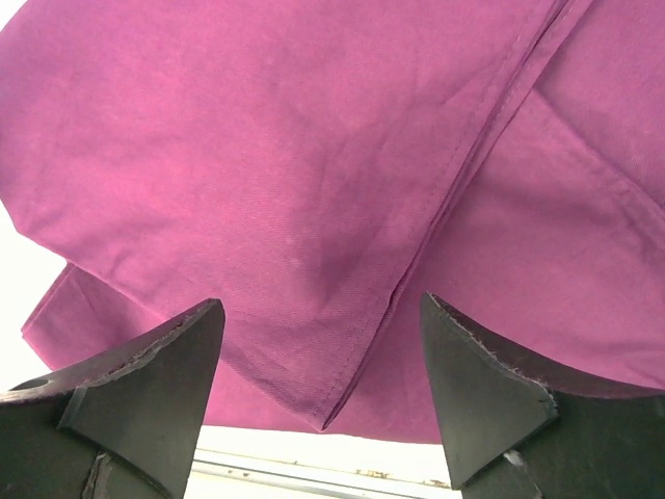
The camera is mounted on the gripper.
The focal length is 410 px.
Input: The point at x=215, y=18 is how far from the camera? Give it in inches.
Output: 6.8
Input: Distance from camera: which is greater, the point at x=139, y=312 or the point at x=623, y=213?
Output: point at x=139, y=312
Input: Calculate the distance from the point at x=139, y=312 to the point at x=82, y=479. Give it in inches.
Output: 7.4
Input: the depth at the point at x=82, y=479? Give it in inches.
Output: 2.7
Input: Camera distance of the point at x=222, y=394? Give it in inches.
Output: 9.2
Input: Which is nearer to the camera, would you say: the point at x=608, y=103 or the point at x=72, y=423?
Output: point at x=72, y=423
Input: How far from the point at x=215, y=18 is the point at x=608, y=103? Give it in inches.
Output: 6.5
